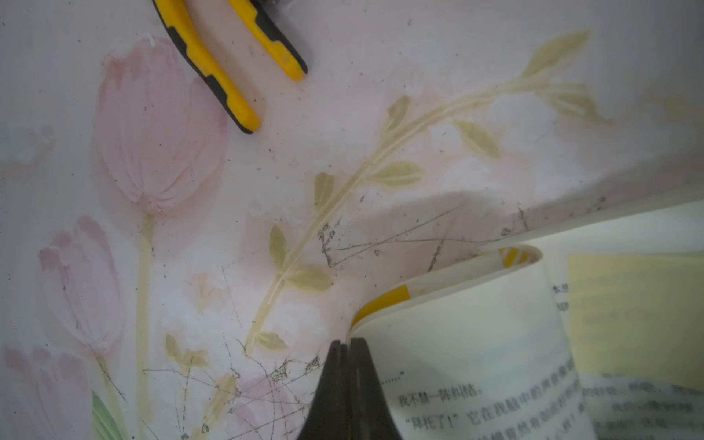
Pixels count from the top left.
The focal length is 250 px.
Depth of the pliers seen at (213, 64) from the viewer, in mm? ~137 mm
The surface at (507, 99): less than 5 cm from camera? no
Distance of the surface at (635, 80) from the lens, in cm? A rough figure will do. ~11 cm
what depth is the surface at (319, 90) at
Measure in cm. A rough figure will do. ~14 cm
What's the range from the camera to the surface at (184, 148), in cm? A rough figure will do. ~16 cm
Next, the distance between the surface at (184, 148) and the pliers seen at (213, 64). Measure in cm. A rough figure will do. ~6 cm
